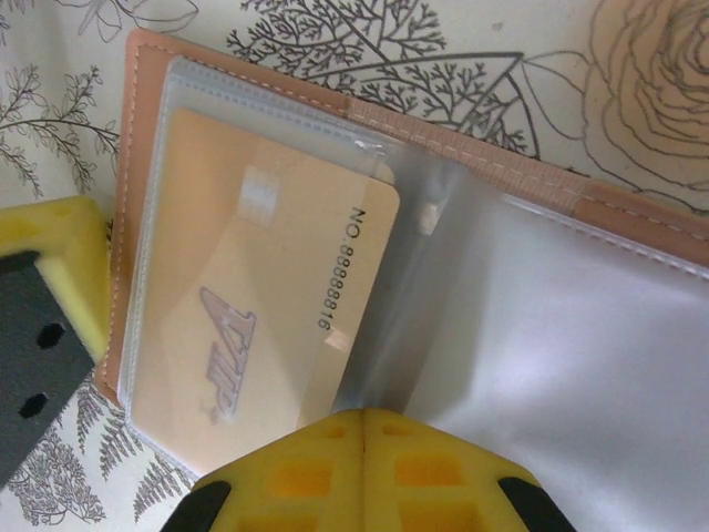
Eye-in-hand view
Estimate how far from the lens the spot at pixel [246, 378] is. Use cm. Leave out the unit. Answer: 9.8
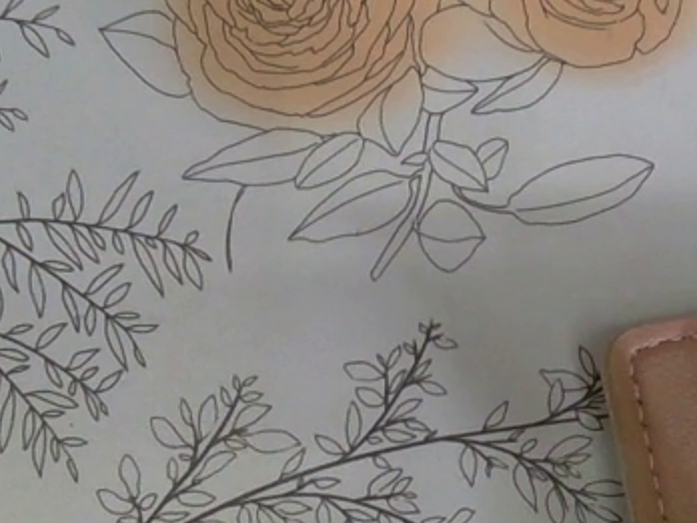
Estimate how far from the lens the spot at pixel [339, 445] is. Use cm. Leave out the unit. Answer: 10.4
